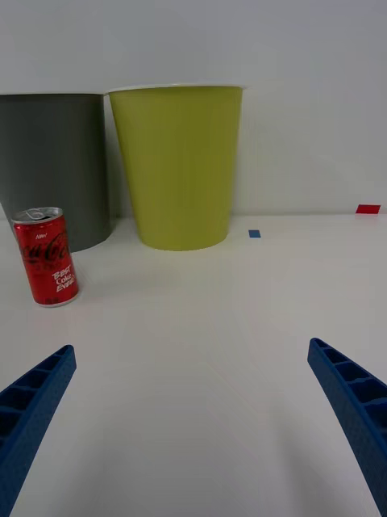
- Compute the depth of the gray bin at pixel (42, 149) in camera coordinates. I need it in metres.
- Roughly 0.420 metres.
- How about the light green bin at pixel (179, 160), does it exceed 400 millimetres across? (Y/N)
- N
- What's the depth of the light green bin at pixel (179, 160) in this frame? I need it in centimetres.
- That's 43.0 centimetres.
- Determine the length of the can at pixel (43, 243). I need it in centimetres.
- It comes to about 11.2 centimetres.
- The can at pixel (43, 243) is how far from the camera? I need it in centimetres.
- Around 32.9 centimetres.
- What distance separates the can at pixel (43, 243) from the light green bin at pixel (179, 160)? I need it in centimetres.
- It comes to 20.7 centimetres.
